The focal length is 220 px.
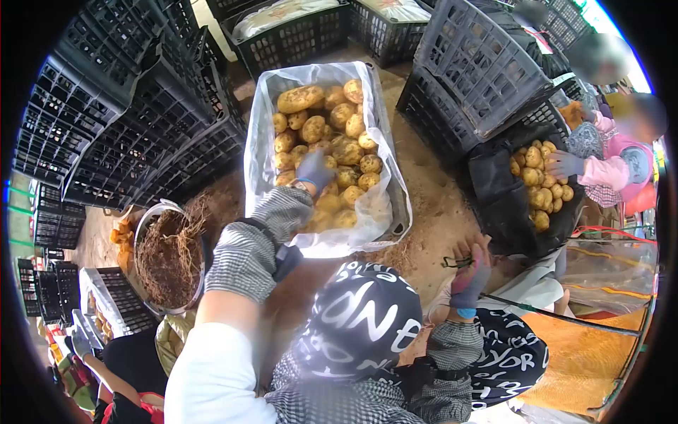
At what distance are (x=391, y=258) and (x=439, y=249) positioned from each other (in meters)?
0.186

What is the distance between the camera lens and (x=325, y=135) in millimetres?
653

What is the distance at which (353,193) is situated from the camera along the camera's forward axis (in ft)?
1.701

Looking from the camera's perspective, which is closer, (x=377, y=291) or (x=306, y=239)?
(x=377, y=291)

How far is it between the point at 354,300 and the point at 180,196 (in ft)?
2.856

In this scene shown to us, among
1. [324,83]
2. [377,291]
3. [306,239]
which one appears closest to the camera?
[377,291]

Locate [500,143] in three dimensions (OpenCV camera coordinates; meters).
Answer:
(0.484, -0.224, 0.516)

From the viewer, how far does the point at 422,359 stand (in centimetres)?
33.5

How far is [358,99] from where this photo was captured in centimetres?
56.1

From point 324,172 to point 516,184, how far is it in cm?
54.5

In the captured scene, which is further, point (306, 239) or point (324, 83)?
point (324, 83)

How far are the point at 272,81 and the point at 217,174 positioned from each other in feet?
1.355

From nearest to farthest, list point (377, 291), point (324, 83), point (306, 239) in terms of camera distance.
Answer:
point (377, 291) → point (306, 239) → point (324, 83)

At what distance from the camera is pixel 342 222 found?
1.665 ft

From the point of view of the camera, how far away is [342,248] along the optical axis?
0.418m

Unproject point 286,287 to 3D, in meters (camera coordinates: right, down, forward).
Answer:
(-0.197, 0.249, 0.716)

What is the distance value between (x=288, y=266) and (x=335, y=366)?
0.602 feet

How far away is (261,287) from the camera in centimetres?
25.9

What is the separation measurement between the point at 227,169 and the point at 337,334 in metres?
0.724

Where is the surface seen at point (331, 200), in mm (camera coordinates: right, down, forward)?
(-29, -40, 551)

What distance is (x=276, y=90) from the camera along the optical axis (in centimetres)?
56.9

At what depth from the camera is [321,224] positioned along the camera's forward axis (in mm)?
502
